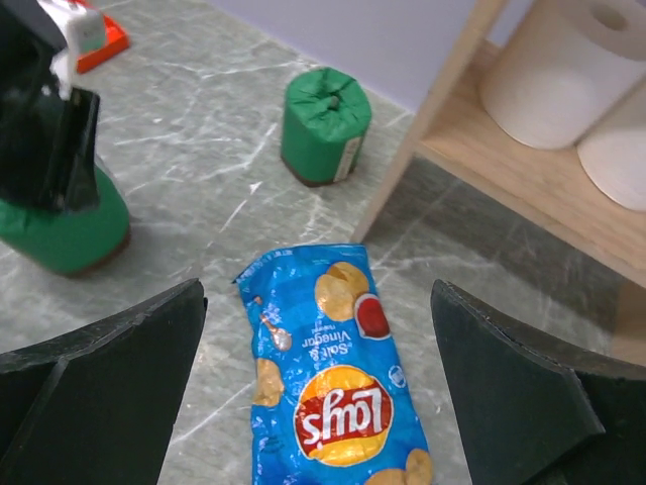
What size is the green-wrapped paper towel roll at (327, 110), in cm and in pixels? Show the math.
Actual size ≈ 15.0 cm
Opposite edges: (322, 184), (331, 69)
Size in pixels = √((331 - 322)² + (184 - 69)²) = 115 px
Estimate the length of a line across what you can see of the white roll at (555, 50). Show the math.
Actual size ≈ 10.3 cm
Opposite edges: (524, 19), (611, 106)
Size in pixels = √((611 - 524)² + (106 - 19)²) = 123 px
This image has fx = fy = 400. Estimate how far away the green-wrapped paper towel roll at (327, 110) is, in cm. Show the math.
Distance from the camera = focal length × actual size / size in pixels = 400 × 15.0 / 115 = 52.2 cm
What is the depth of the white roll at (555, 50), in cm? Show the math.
Distance from the camera = focal length × actual size / size in pixels = 400 × 10.3 / 123 = 33.5 cm
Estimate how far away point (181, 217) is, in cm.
50.5
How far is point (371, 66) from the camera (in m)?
0.66
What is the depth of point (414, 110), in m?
0.68
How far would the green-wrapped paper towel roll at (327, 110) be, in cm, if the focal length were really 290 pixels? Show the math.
Distance from the camera = focal length × actual size / size in pixels = 290 × 15.0 / 115 = 37.8 cm
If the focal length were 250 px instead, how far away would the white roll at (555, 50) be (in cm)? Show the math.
Distance from the camera = focal length × actual size / size in pixels = 250 × 10.3 / 123 = 20.9 cm
